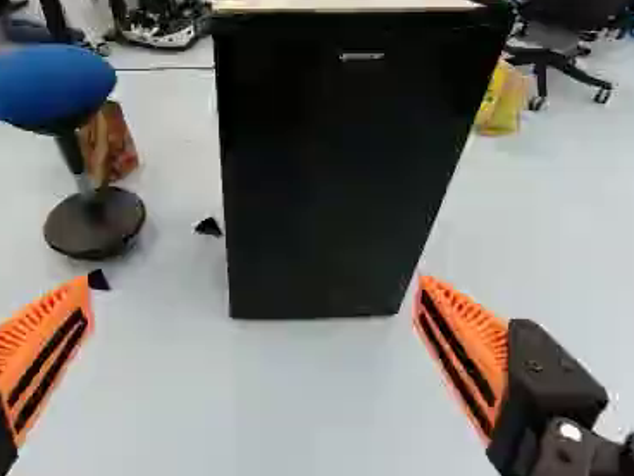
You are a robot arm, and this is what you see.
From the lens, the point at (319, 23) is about 59.8 centimeters away.
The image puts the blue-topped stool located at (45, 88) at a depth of 80.7 centimeters.
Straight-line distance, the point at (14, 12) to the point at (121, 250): 284.7 centimeters.
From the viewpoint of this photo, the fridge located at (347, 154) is 77.6 centimeters away.
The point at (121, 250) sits 122.4 centimeters from the camera.
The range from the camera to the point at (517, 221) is 152.6 centimeters.
